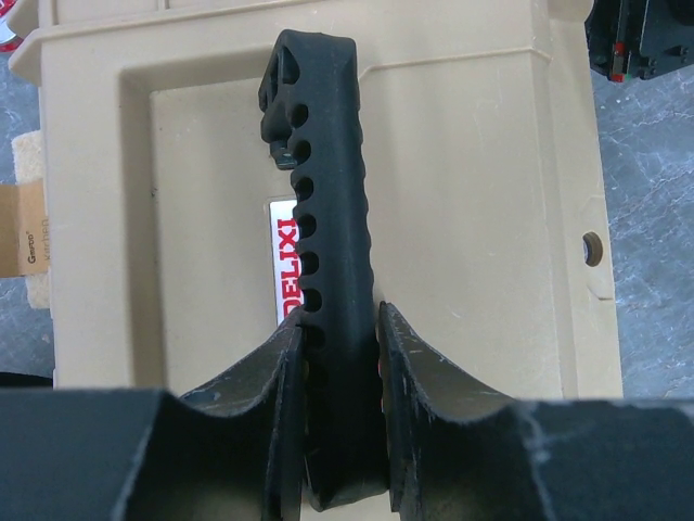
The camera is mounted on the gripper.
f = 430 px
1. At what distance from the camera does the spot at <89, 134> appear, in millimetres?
The depth is 167 millimetres.
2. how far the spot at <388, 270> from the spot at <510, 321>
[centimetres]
About 4.7 centimetres apart.
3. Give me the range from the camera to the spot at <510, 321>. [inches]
It's 6.0 inches away.
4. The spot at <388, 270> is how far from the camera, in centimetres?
The camera is 15.8 centimetres from the spot at <388, 270>.
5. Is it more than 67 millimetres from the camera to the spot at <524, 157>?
Yes
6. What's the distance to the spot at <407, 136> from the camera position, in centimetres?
Depth: 16.1 centimetres.
